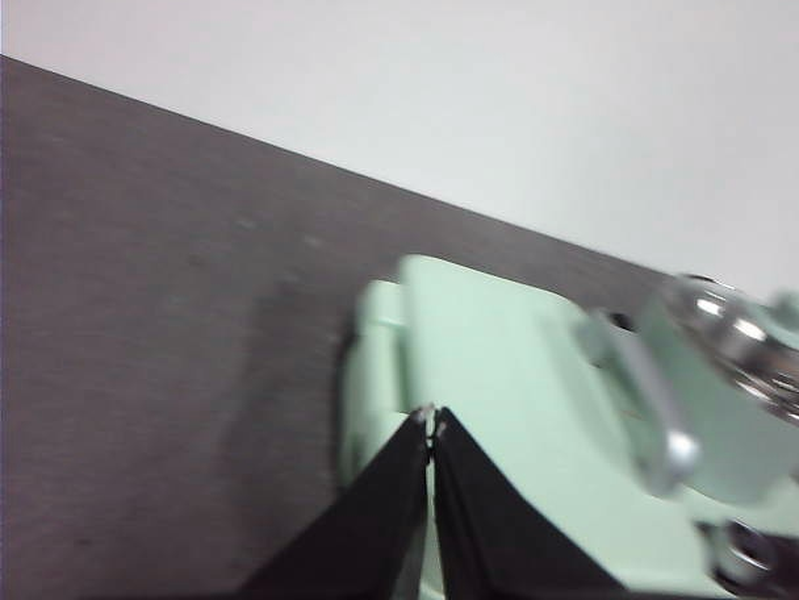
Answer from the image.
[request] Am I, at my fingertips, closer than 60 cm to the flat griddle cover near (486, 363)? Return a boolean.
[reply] true
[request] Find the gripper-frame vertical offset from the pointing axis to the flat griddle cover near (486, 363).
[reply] 10.8 cm down
